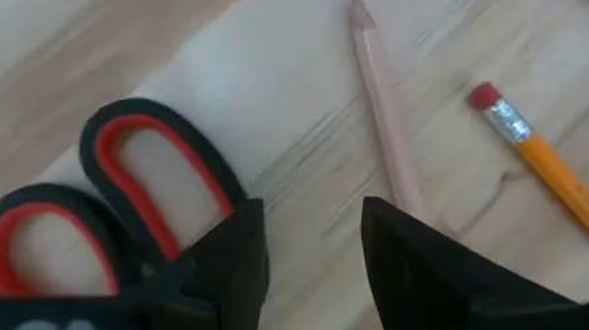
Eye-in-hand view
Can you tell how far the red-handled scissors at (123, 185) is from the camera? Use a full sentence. In this image, the depth of the red-handled scissors at (123, 185) is roughly 12.0 centimetres.
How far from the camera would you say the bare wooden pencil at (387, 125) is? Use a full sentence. Judging by eye, the bare wooden pencil at (387, 125) is 13.2 centimetres from the camera.
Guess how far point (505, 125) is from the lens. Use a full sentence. Looking through the camera, point (505, 125) is about 13.3 centimetres away.
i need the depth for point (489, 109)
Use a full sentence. The camera sees point (489, 109) at a depth of 13.3 centimetres.
